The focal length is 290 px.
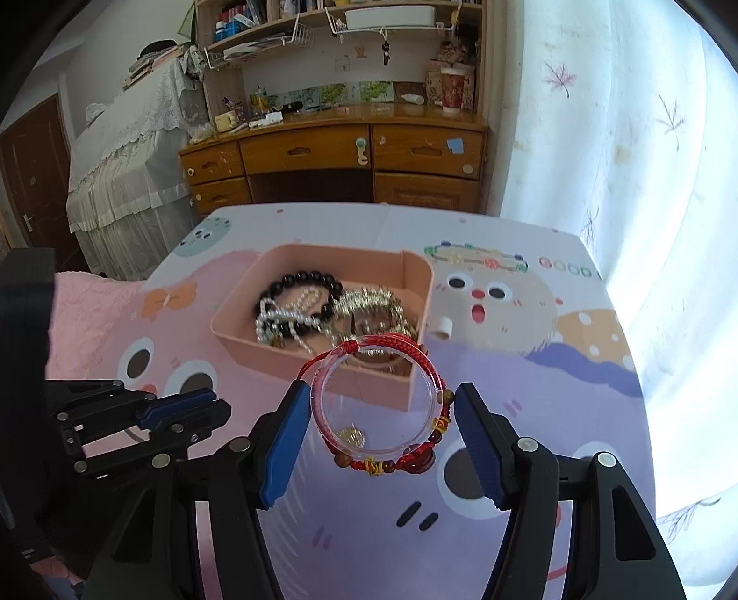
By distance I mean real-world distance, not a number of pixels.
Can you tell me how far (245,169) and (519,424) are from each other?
1129mm

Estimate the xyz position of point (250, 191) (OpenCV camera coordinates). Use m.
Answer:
(-0.467, -0.430, 1.005)

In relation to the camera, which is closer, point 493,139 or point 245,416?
point 245,416

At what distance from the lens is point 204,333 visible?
277 mm

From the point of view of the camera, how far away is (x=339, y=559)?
0.421ft

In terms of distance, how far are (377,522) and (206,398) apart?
13.8 centimetres

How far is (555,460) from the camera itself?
5.9 cm

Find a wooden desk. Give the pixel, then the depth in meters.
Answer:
(332, 155), 0.845 meters

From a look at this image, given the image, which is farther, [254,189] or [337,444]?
[254,189]

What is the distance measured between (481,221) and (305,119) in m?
0.769

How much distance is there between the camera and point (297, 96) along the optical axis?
45.38 inches

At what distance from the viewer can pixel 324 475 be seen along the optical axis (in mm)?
174

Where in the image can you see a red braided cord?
(375, 403)

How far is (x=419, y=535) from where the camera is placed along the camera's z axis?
0.451ft

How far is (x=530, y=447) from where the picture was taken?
66 millimetres

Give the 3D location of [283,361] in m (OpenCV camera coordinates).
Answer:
(-0.064, 0.045, 0.205)

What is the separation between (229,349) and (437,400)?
188 mm

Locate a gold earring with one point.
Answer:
(350, 435)

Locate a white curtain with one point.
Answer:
(604, 137)

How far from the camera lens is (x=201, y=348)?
262 mm

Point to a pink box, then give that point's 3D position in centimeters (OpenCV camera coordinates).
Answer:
(295, 359), at (-5.3, 4.2, 19.7)

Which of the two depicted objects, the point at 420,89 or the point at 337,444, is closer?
the point at 337,444

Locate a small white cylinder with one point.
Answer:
(443, 329)
